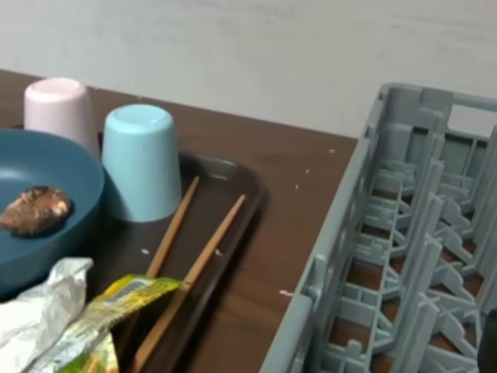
Suppose the picture is rotated 270 degrees clockwise. Is the white tissue near x=23, y=322 then in the top or bottom half?
Bottom.
If I add a logo on one half, which half makes it overlap the white tissue near x=23, y=322, left or right?
Left.
